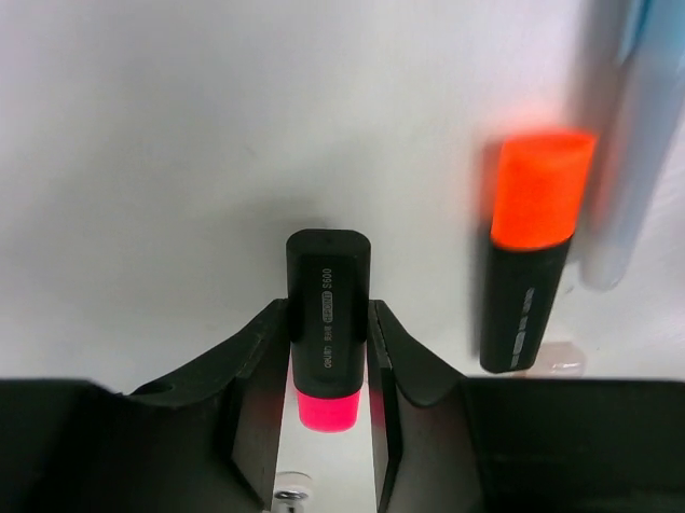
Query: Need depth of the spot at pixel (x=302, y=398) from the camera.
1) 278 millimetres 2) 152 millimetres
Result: 2
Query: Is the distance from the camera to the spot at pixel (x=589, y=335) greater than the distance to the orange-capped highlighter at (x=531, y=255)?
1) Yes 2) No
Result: 1
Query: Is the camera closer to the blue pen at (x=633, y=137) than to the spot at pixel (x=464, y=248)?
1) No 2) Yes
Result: 2
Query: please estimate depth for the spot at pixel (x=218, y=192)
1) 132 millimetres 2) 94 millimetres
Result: 1
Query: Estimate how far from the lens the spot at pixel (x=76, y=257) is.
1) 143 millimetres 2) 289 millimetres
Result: 1
